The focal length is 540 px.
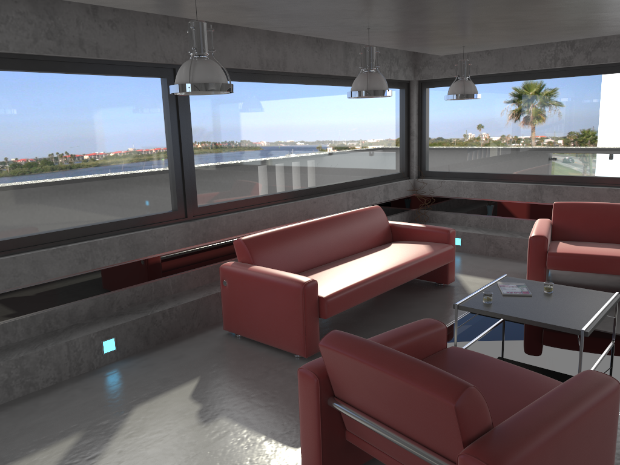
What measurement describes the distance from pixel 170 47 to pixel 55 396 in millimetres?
3099

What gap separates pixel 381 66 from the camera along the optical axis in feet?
24.3

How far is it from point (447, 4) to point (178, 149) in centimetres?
278

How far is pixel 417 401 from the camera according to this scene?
2.15m

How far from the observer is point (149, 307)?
4846 mm

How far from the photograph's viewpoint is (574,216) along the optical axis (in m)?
6.06

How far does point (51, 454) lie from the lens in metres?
3.19

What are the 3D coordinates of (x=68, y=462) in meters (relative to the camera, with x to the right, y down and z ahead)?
(-1.40, 1.33, 3.11)

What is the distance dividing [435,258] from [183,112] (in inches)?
115

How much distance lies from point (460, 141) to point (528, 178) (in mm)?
1153

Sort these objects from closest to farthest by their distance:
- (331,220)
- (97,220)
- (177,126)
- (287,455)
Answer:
(287,455) → (97,220) → (177,126) → (331,220)

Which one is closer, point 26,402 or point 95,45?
point 26,402

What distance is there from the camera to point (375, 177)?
306 inches

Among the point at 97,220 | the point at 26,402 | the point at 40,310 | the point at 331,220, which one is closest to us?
the point at 26,402

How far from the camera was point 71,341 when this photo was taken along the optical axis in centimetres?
415

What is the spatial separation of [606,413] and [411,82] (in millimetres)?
6528

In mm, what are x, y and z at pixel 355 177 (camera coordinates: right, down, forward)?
(628, -771, 7477)

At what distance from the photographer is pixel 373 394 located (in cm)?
240

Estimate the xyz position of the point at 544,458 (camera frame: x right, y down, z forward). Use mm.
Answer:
(894, 862, 2051)

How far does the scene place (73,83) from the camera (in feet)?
14.5

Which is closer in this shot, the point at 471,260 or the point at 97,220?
the point at 97,220

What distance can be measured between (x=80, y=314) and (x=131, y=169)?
1.35m

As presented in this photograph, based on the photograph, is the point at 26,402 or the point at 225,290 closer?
the point at 26,402
